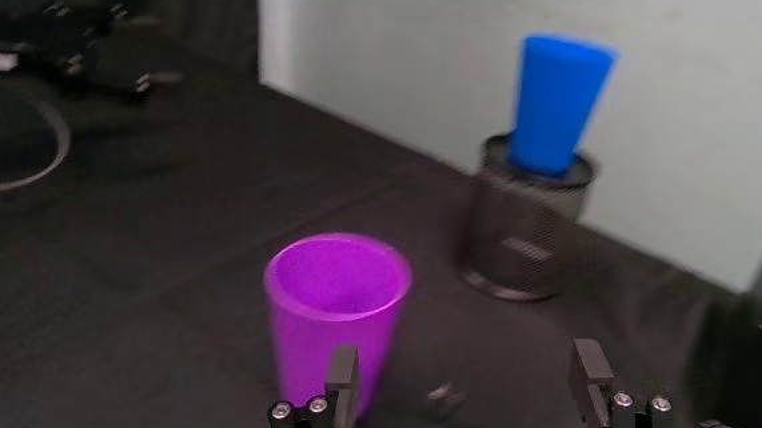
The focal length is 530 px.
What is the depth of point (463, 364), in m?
0.317
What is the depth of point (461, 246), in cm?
43.4
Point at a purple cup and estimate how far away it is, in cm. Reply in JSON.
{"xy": [336, 287], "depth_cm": 27.4}
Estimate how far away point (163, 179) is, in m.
0.450
